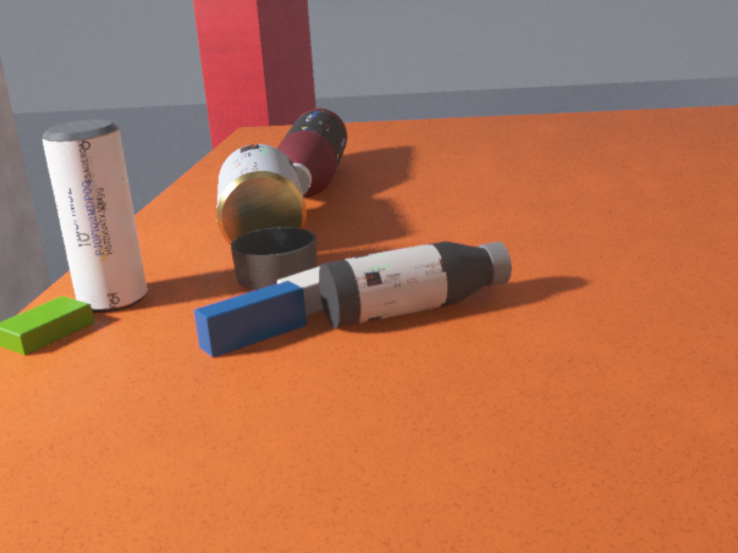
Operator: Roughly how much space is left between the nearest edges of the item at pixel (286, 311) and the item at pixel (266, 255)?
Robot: approx. 52 mm
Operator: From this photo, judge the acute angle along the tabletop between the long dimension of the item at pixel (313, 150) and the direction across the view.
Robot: approx. 86°
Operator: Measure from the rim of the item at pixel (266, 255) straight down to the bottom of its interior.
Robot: approx. 27 mm
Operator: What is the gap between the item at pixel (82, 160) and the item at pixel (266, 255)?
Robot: approx. 68 mm
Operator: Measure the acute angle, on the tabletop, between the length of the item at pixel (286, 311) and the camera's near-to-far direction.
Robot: approx. 55°
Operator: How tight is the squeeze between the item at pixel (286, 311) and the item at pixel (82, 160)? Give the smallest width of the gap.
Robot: approx. 98 mm
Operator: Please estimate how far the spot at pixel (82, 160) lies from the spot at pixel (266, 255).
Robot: approx. 147 mm
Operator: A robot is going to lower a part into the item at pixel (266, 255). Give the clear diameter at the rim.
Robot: approx. 63 mm
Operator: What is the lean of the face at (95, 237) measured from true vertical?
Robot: approx. 0°
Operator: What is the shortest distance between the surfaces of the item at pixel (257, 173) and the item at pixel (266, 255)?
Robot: approx. 8 mm
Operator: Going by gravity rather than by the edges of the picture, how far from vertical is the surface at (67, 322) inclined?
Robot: approx. 1°
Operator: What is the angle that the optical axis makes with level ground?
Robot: approx. 22°
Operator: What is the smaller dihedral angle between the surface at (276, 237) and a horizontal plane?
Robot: approx. 88°
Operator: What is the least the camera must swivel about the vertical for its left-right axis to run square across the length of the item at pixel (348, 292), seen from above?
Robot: approx. 71°
